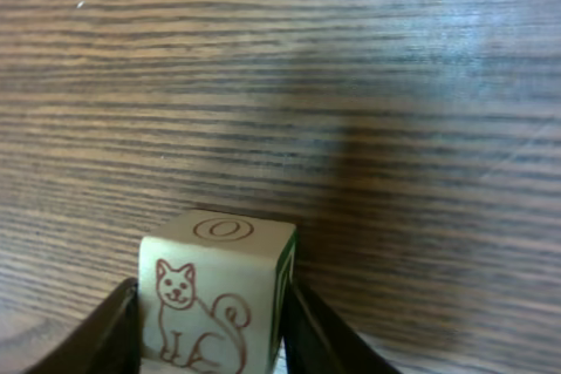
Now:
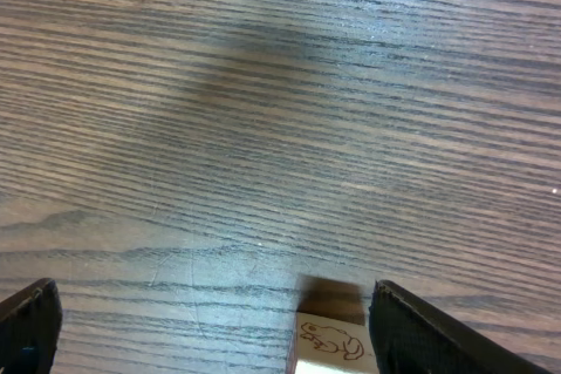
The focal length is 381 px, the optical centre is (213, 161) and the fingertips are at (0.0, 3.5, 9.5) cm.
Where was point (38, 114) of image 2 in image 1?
[99, 216]
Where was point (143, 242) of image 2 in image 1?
out of view
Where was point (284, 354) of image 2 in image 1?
out of view
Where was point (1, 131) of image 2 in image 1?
[56, 241]
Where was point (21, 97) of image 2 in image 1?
[78, 195]
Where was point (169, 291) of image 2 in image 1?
out of view
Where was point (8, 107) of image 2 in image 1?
[64, 208]
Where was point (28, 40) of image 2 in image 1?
[84, 119]
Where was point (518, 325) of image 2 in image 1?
out of view
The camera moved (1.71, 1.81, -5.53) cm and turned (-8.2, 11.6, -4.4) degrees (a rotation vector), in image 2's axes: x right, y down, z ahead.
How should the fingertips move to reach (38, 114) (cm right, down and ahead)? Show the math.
In image 1: (99, 216)
Lens distortion: small
With the camera's turn undone = (99, 216) rotated by (8.2, -11.6, 4.4) degrees = (8, 151)
Shift in y = 151 - 114 = 37 px
Pixels from centre = 151 - 161 = -10 px
Depth = (focal length * move down - pixels from centre * move ahead) / shift = (381 * 1.81 - (-10) * (-5.53)) / 37 = (689.61 - 55.3) / 37 = 634.31 / 37 = 17.1 cm
Right of the camera = (x - centre x) * depth / focal length = (38 - 213) * 17.1 / 381 = -7.9 cm
Down from the camera = (y - centre y) * depth / focal length = (114 - 161) * 17.1 / 381 = -2.1 cm
From the fingertips = (right, down, depth) - fingertips = (-7.9, -2.1, 17.1) - (0.0, 3.5, 9.5) = (-7.9, -5.6, 7.6) cm
Is that point where the fingertips would close? no
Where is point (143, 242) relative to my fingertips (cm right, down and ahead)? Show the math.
In image 1: out of view, so can't triangulate
Estimated depth ~ 17.5 cm
Right of the camera = (x - centre x) * depth / focal length = (143 - 213) * 17.5 / 381 = -3.2 cm
Down from the camera = (y - centre y) * depth / focal length = (242 - 161) * 17.5 / 381 = 3.7 cm
From the fingertips = (right, down, depth) - fingertips = (-3.2, 3.7, 17.5) - (0.0, 3.5, 9.5) = (-3.2, 0.2, 8.0) cm
Is that point where the fingertips would close? no
